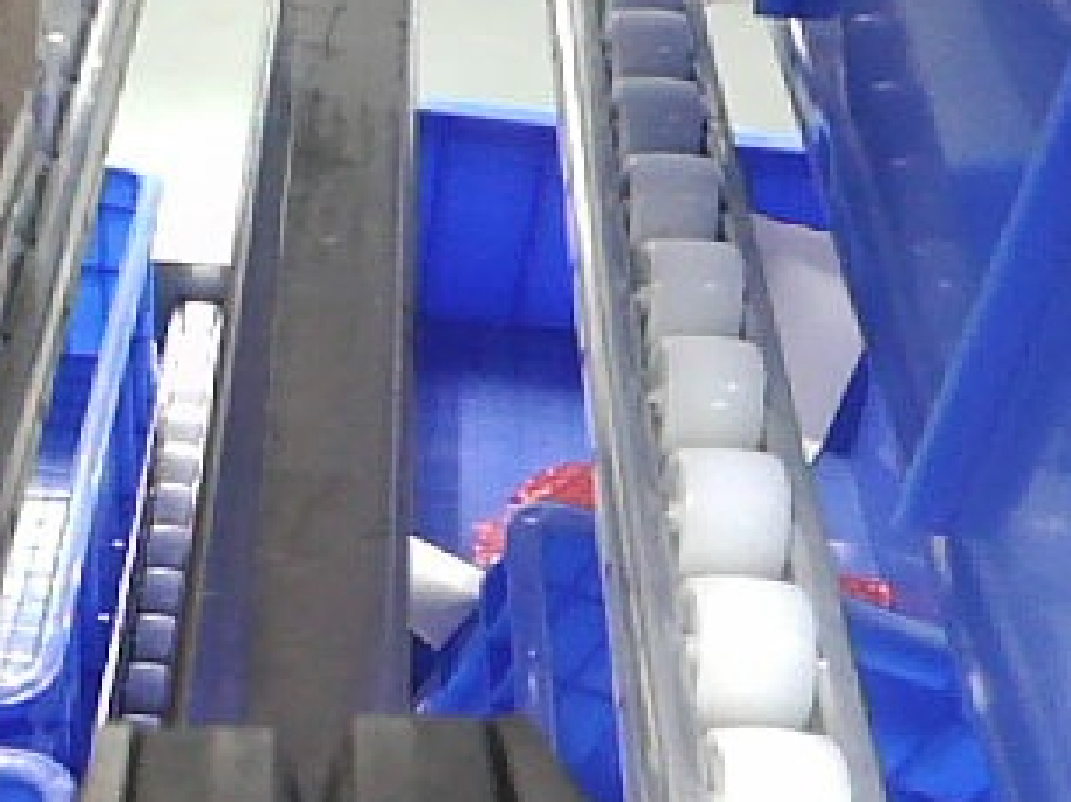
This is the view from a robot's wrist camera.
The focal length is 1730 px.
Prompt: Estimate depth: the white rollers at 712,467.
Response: 37.3 cm

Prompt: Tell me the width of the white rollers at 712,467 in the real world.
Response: 2.4 cm

